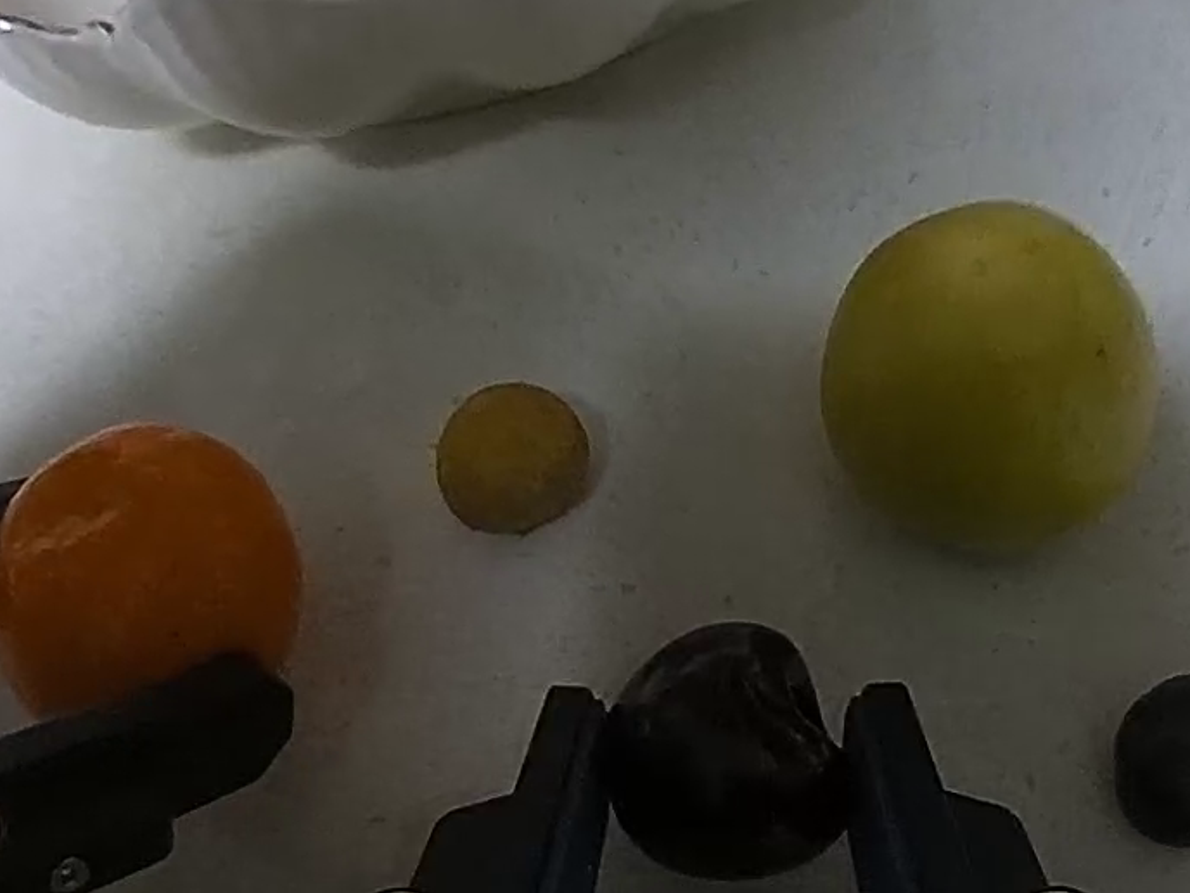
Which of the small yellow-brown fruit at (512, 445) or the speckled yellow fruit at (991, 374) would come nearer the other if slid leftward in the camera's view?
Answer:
The speckled yellow fruit.
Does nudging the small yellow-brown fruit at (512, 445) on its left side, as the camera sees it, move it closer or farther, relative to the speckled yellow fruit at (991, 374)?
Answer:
Closer.
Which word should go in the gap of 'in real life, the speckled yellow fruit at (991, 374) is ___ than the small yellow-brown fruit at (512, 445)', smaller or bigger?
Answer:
Bigger.
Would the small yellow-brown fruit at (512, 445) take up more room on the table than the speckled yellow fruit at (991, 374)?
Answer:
No.
